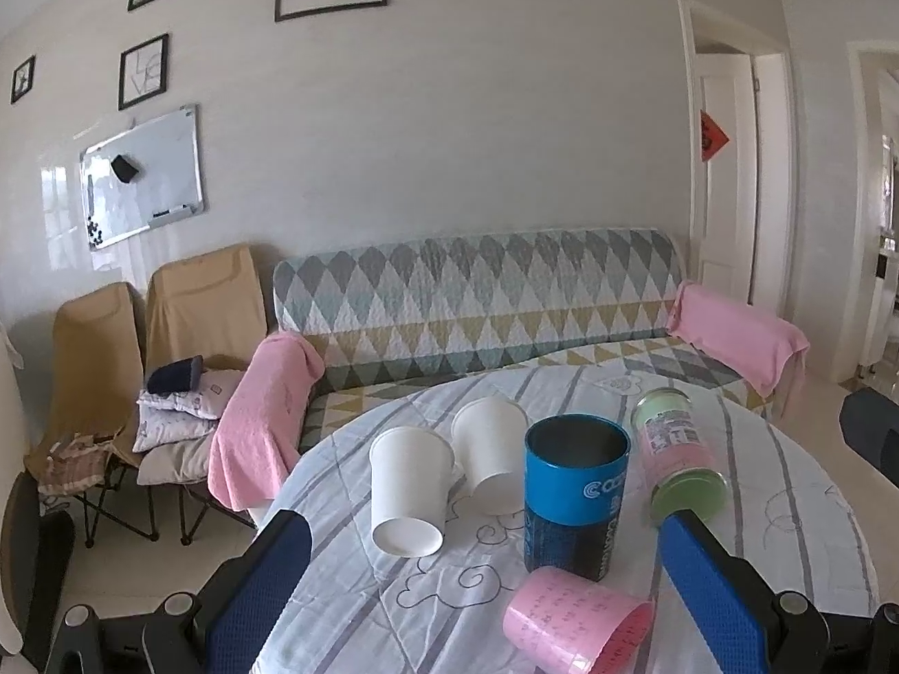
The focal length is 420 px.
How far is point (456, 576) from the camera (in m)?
0.288
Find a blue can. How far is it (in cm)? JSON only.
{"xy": [575, 496], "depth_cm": 23.1}
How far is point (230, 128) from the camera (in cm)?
110.0
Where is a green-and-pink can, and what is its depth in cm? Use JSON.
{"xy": [678, 455], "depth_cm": 30.2}
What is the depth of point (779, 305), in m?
2.178
